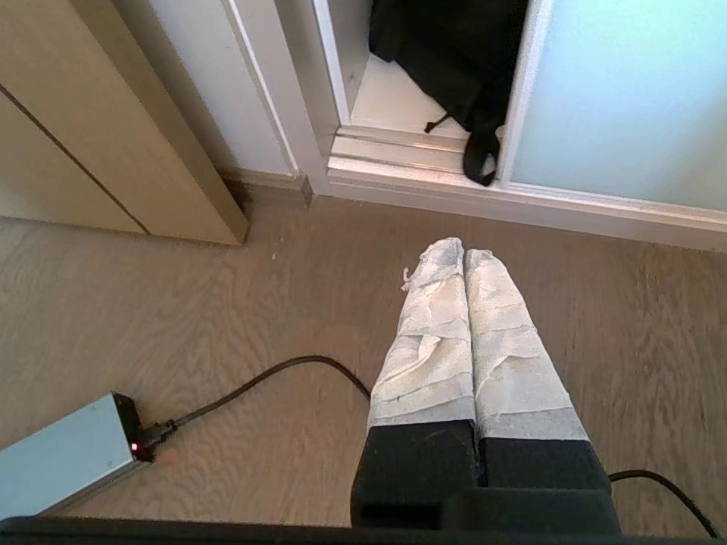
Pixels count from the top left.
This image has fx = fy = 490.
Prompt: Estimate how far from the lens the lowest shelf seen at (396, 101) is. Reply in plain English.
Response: Roughly 0.860 m from the viewpoint.

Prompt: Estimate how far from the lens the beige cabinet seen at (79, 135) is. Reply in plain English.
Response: Roughly 0.611 m from the viewpoint.

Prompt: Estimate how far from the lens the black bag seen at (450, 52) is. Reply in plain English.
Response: Roughly 0.810 m from the viewpoint.

